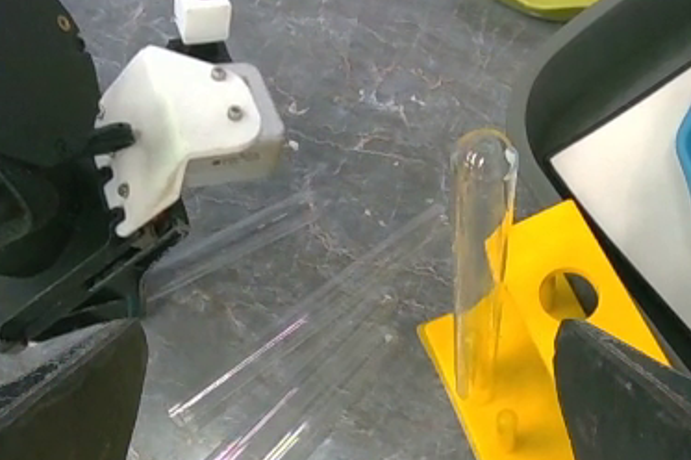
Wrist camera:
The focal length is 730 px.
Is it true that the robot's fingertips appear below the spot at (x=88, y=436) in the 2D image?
no
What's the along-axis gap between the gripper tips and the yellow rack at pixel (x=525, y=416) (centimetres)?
7.1 centimetres
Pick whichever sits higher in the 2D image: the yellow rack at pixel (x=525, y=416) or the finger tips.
the finger tips
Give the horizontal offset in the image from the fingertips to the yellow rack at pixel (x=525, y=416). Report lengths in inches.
3.1 inches right
